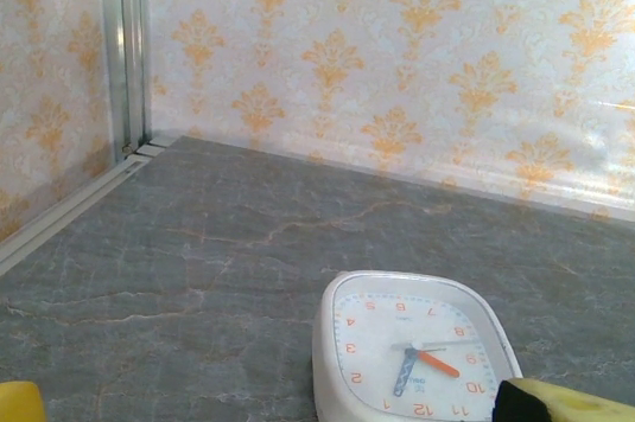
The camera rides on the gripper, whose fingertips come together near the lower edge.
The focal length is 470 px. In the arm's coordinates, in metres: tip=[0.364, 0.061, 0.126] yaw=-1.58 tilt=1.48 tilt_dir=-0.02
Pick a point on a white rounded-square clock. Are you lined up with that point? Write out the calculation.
White rounded-square clock: at (412, 356)
Spot straight below the gripper: below the picture
Error right in the picture ~ 0.081 m
Error up in the picture ~ 0.099 m
Picture right, in the arm's axes = (cos(yaw), sin(yaw)) = (cos(-1.58), sin(-1.58)) = (-0.009, -1.000)
Picture up, in the arm's axes = (-sin(yaw), cos(yaw)) = (1.000, -0.009)
Move = error right * picture right + error up * picture up = 0.081 * (-0.009, -1.000) + 0.099 * (1.000, -0.009) = (0.098, -0.082) m
Target = tip + move = (0.364, 0.061) + (0.098, -0.082) = (0.462, -0.021) m
Distance to move = sqrt(0.098**2 + (-0.082)**2) = 0.128 m
Lined up (within 0.02 m)? 0.128 >= 0.02, so no
